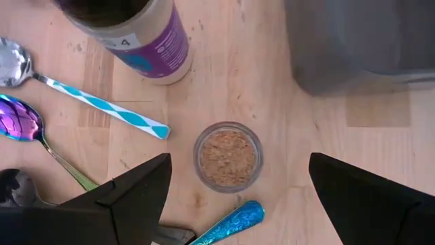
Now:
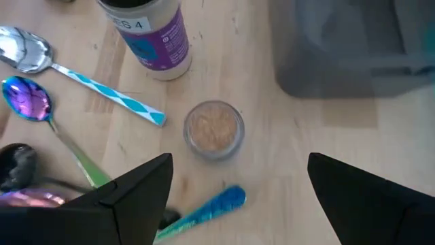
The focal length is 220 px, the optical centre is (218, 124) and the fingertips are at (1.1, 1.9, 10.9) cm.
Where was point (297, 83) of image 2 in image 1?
[318, 83]
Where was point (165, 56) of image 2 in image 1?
[162, 65]
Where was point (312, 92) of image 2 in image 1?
[336, 91]
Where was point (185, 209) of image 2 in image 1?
[201, 228]
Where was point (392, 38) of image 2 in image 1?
out of view
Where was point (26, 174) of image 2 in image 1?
[26, 202]
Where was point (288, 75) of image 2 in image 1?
[310, 75]
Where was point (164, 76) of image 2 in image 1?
[162, 81]
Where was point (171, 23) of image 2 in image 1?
[166, 31]
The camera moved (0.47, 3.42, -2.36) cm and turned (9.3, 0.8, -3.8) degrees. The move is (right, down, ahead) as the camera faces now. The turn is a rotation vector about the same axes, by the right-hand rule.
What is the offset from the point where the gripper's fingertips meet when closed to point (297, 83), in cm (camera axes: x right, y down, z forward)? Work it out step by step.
Match in image 1: (318, 83)
Lens distortion: small
Without the rotation = (318, 83) rotated by (-9.3, -0.8, 3.8) degrees = (314, 126)
Parallax in y = 126 - 83 = 43 px
Pixels from centre = 126 - 124 = 2 px
Depth = (focal length * move down - pixels from centre * move ahead) / parallax = (220 * 3.42 - 2 * (-2.36)) / 43 = (752.4 - (-4.72)) / 43 = 757.12 / 43 = 17.6 cm
Right of the camera = (x - centre x) * depth / focal length = (297 - 218) * 17.6 / 220 = 6.3 cm
Down from the camera = (y - centre y) * depth / focal length = (83 - 124) * 17.6 / 220 = -3.3 cm
Offset = (right, down, depth) - fingertips = (6.3, -3.3, 17.6) - (1.1, 1.9, 10.9) = (5.2, -5.2, 6.7) cm
If I closed now, would that point be between the fingertips? no
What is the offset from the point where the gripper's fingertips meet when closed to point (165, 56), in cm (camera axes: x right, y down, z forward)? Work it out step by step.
Match in image 1: (162, 65)
Lens distortion: small
Without the rotation = (162, 65) rotated by (-9.3, -0.8, 3.8) degrees = (163, 98)
Parallax in y = 98 - 56 = 42 px
Pixels from centre = 98 - 124 = -26 px
Depth = (focal length * move down - pixels from centre * move ahead) / parallax = (220 * 3.42 - (-26) * (-2.36)) / 42 = (752.4 - 61.36) / 42 = 691.04 / 42 = 16.5 cm
Right of the camera = (x - centre x) * depth / focal length = (165 - 218) * 16.5 / 220 = -4.0 cm
Down from the camera = (y - centre y) * depth / focal length = (56 - 124) * 16.5 / 220 = -5.1 cm
Offset = (right, down, depth) - fingertips = (-4.0, -5.1, 16.5) - (1.1, 1.9, 10.9) = (-5.1, -7.0, 5.6) cm
If I closed now, would that point be between the fingertips? no
